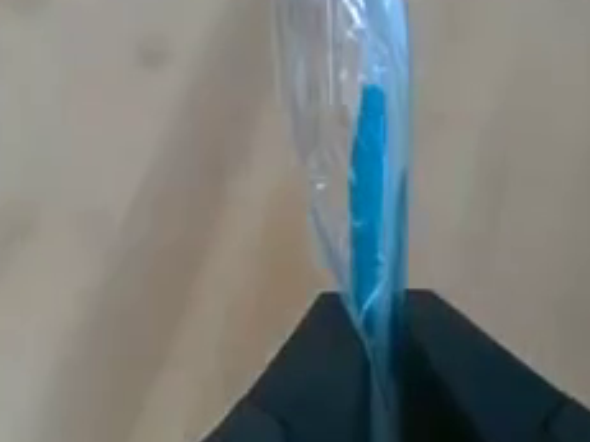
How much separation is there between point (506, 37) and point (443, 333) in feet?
0.949

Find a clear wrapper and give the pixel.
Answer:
(358,100)

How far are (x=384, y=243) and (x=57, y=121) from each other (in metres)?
0.245

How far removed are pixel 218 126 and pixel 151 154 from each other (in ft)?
0.093

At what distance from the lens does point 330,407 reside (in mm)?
72

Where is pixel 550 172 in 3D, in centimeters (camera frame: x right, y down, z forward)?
(10.3, -2.0, 33.0)

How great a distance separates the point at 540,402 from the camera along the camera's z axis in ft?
0.242

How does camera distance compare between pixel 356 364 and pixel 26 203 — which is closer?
pixel 356 364

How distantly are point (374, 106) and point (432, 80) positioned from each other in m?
0.241

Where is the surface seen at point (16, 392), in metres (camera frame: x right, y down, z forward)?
(-0.094, 0.057, 0.283)

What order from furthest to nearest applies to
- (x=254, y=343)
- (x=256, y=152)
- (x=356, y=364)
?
(x=256, y=152), (x=254, y=343), (x=356, y=364)

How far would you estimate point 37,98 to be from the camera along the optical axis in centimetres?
32.6

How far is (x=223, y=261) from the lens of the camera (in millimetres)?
306

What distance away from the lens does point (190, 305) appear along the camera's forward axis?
299mm

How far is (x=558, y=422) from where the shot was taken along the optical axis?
0.070 metres

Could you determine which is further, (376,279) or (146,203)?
(146,203)

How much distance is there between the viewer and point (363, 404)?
7.5 centimetres

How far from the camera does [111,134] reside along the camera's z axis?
0.322m
